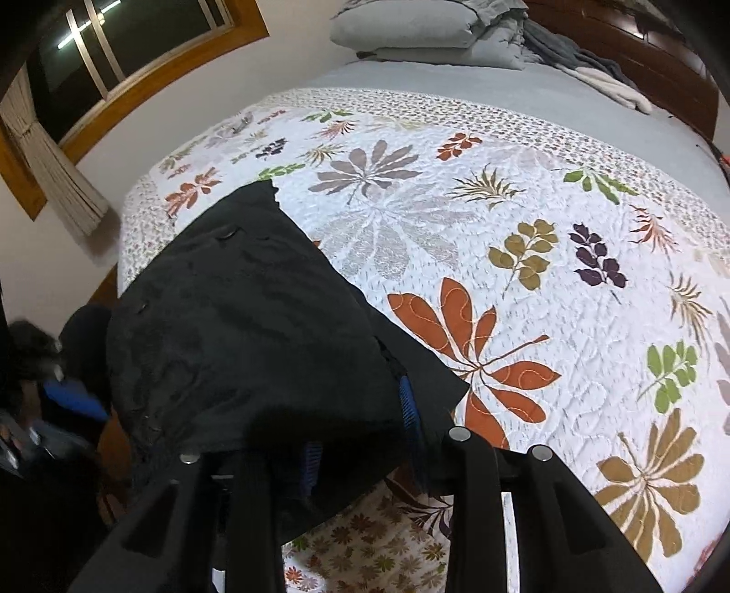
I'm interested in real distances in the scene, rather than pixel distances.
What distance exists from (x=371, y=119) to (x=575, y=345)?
549 millimetres

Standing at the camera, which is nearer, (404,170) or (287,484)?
(287,484)

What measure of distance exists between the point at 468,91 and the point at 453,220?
543mm

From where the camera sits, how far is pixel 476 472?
60mm

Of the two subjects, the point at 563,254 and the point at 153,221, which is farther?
the point at 153,221

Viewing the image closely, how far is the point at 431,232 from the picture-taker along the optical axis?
0.812 feet

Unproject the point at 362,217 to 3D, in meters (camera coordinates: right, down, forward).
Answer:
(-0.002, -0.103, 0.298)

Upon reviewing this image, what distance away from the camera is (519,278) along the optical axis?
0.196 m

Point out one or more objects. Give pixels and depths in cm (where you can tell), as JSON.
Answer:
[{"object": "wood-framed window", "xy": [132, 46]}, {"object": "white leaf-print quilt", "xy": [525, 283], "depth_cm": 19.2}, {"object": "curtain", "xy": [55, 169]}]

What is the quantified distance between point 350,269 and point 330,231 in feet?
0.237

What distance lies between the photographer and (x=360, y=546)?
124mm

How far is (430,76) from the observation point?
0.616 m

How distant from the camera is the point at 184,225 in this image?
0.386 m

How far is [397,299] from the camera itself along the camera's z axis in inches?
8.38

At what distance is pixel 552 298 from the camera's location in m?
0.179

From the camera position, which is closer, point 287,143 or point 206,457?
point 206,457

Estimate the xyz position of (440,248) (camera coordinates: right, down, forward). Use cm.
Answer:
(6.6, -5.3, 23.1)

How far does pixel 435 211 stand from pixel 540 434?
224 mm
